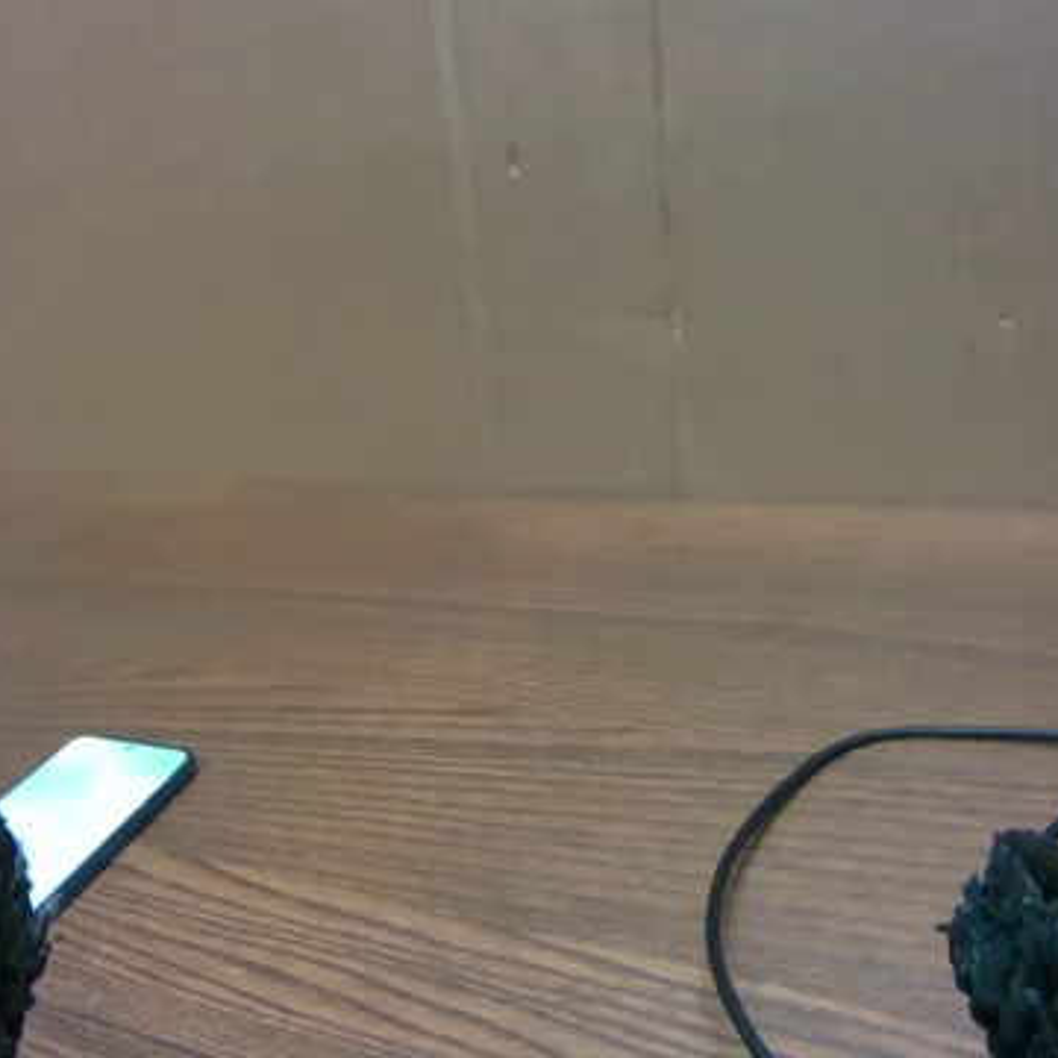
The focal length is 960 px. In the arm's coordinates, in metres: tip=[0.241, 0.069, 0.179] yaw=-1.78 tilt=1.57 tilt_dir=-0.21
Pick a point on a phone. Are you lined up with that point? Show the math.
Phone: at (80, 806)
Where the gripper would land, going straight down: below the image
Offset right in the image ≈ -0.214 m
Offset up in the image ≈ 0.249 m
Image right, in the arm's axes = (cos(yaw), sin(yaw)) = (cos(-1.78), sin(-1.78)) = (-0.208, -0.978)
Image up, in the arm's axes = (-sin(yaw), cos(yaw)) = (0.978, -0.208)
Move = offset right * image right + offset up * image up = -0.214 * (-0.208, -0.978) + 0.249 * (0.978, -0.208) = (0.288, 0.157) m
Goal = tip + move = (0.241, 0.069) + (0.288, 0.157) = (0.529, 0.226) m
Length of the move = sqrt(0.288^2 + 0.157^2) = 0.328 m
Lined up (within 0.02 m)? 0.328 >= 0.02, so no
